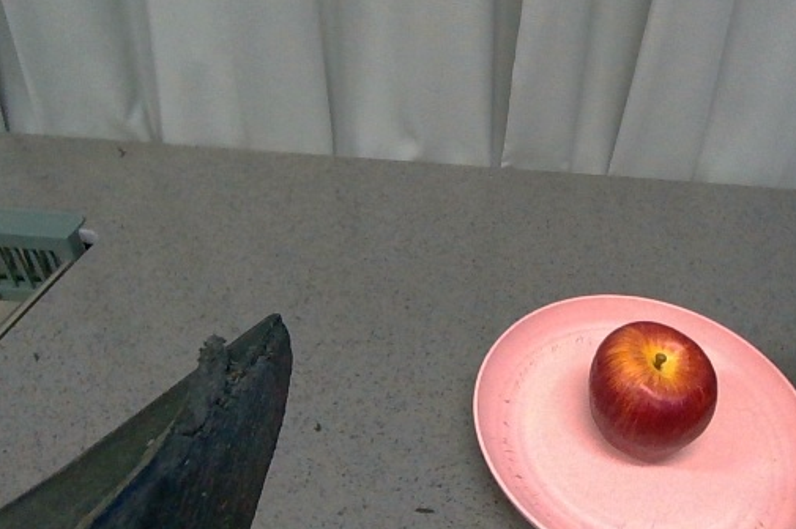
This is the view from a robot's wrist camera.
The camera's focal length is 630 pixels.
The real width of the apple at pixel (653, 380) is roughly 0.077m.
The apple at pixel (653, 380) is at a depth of 0.378m.
